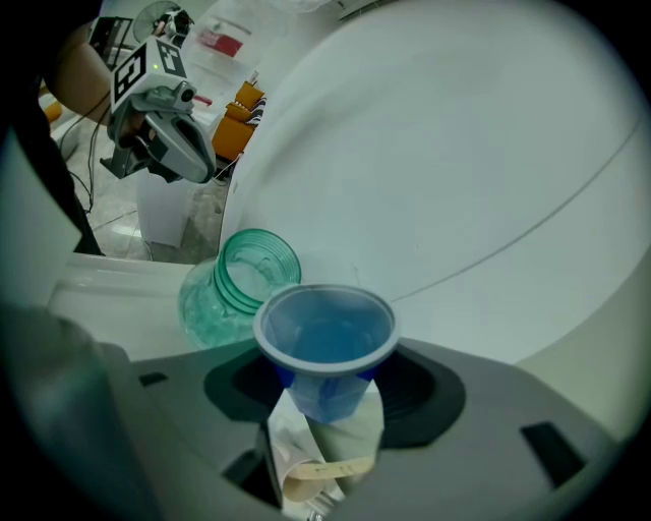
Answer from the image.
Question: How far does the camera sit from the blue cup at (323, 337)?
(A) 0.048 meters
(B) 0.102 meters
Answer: B

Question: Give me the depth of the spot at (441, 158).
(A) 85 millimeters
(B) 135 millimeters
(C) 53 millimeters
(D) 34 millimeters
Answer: B

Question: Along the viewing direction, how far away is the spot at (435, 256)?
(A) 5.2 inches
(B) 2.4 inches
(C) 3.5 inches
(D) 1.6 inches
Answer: A

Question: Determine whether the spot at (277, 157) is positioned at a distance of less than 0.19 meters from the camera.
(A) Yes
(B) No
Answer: B

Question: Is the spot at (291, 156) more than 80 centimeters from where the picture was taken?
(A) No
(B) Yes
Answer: A

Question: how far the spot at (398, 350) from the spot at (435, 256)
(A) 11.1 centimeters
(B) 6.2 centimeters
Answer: A

